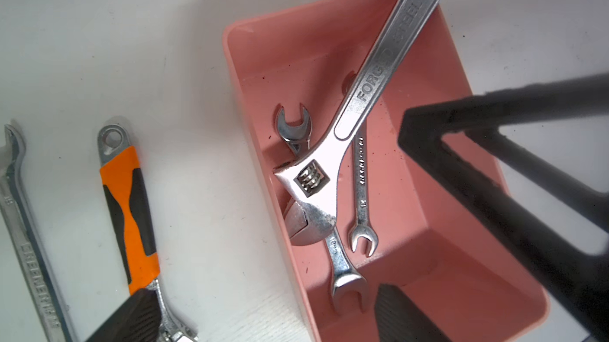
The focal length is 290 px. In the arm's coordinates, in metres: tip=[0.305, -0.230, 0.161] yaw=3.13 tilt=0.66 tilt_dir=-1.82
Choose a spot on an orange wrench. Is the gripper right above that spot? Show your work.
Orange wrench: pixel (128, 212)
Where the gripper would land: (237, 232)
Error right in the picture ≈ -0.082 m
Error up in the picture ≈ 0.018 m
Picture right, in the arm's axes = (cos(yaw), sin(yaw)) = (cos(3.13), sin(3.13)) = (-1.000, 0.012)
Picture up, in the arm's axes = (-sin(yaw), cos(yaw)) = (-0.012, -1.000)
Move = error right × picture right + error up × picture up = -0.082 × (-1.000, 0.012) + 0.018 × (-0.012, -1.000) = (0.082, -0.019) m
Target = tip + move = (0.305, -0.230) + (0.082, -0.019) = (0.387, -0.249) m
Distance to move = √(0.082² + (-0.019)²) = 0.084 m
Lined up (within 0.02 m)? 0.084 ≥ 0.02, so no
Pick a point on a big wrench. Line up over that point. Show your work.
Big wrench: pixel (376, 81)
Where the gripper would land: (237, 232)
Error right in the picture ≈ 0.088 m
Error up in the picture ≈ 0.101 m
Picture right, in the arm's axes = (cos(yaw), sin(yaw)) = (cos(3.13), sin(3.13)) = (-1.000, 0.012)
Picture up, in the arm's axes = (-sin(yaw), cos(yaw)) = (-0.012, -1.000)
Move = error right × picture right + error up × picture up = 0.088 × (-1.000, 0.012) + 0.101 × (-0.012, -1.000) = (-0.089, -0.100) m
Target = tip + move = (0.305, -0.230) + (-0.089, -0.100) = (0.216, -0.330) m
Distance to move = √((-0.089)² + (-0.100)²) = 0.134 m
Lined up already (within 0.02 m)? 0.134 ≥ 0.02, so no
